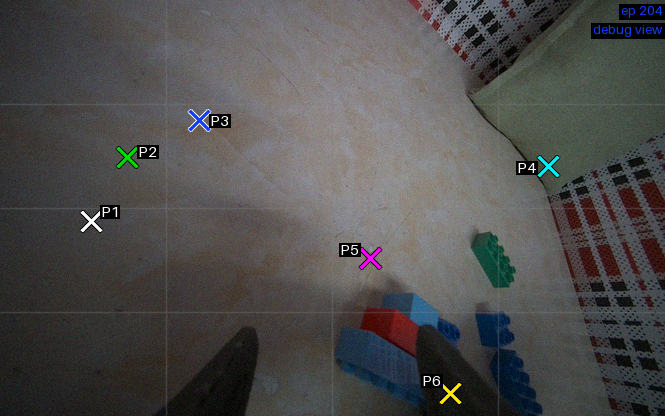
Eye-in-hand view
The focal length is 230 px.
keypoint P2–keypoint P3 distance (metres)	0.046
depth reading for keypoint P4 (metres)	0.552
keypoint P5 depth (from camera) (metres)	0.206
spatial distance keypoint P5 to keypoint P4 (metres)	0.599
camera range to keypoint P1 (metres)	0.112
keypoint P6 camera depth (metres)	0.069
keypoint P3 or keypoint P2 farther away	keypoint P3
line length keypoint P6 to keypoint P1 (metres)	0.164
